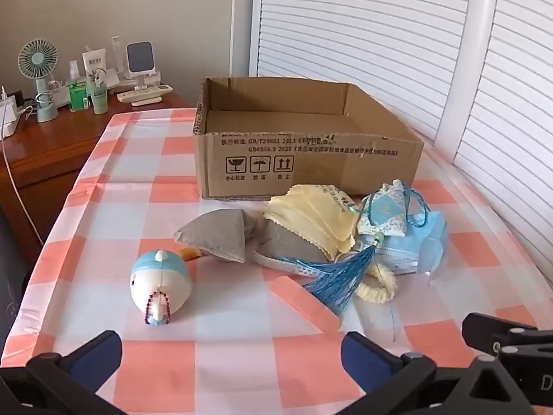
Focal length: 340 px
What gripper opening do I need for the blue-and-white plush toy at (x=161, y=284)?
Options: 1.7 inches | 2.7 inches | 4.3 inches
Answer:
1.7 inches
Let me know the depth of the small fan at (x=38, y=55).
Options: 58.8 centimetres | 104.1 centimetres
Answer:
58.8 centimetres
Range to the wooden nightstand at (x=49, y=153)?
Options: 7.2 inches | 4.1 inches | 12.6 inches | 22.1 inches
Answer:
22.1 inches
